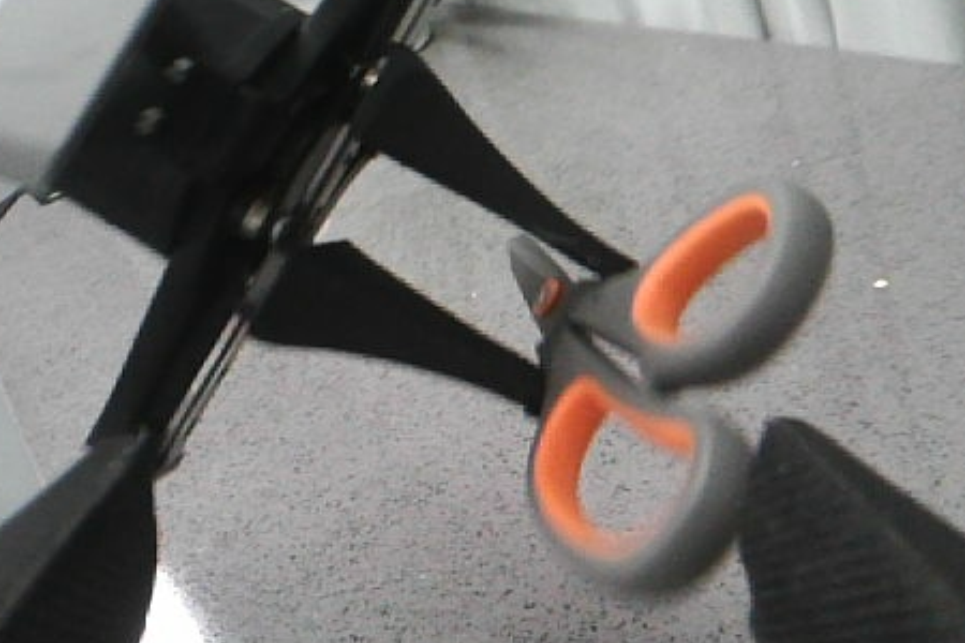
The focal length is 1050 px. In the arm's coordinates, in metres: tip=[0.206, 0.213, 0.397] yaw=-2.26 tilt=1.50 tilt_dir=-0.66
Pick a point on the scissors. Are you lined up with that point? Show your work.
Scissors: at (631, 309)
Going straight down, the gripper lands: below the picture
Error right in the picture ~ 0.024 m
Error up in the picture ~ 0.091 m
Picture right, in the arm's axes = (cos(yaw), sin(yaw)) = (cos(-2.26), sin(-2.26)) = (-0.636, -0.772)
Picture up, in the arm's axes = (-sin(yaw), cos(yaw)) = (0.772, -0.636)
Move = error right * picture right + error up * picture up = 0.024 * (-0.636, -0.772) + 0.091 * (0.772, -0.636) = (0.055, -0.076) m
Goal = tip + move = (0.206, 0.213) + (0.055, -0.076) = (0.261, 0.137) m
Length of the move = sqrt(0.055**2 + (-0.076)**2) = 0.094 m
Lined up (within 0.02 m)? 0.094 >= 0.02, so no
